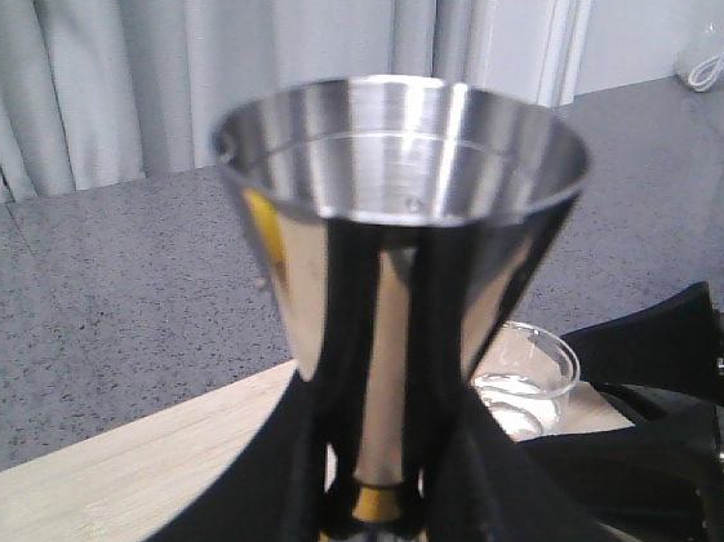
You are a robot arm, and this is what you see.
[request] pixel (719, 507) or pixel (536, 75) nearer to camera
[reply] pixel (719, 507)
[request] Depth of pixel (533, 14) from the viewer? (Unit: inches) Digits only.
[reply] 31.8
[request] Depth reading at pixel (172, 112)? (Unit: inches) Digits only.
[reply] 23.6
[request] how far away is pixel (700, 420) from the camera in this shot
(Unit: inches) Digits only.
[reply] 7.9
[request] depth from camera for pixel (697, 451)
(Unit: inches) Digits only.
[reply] 7.6
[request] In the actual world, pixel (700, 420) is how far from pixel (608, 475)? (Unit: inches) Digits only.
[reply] 1.4
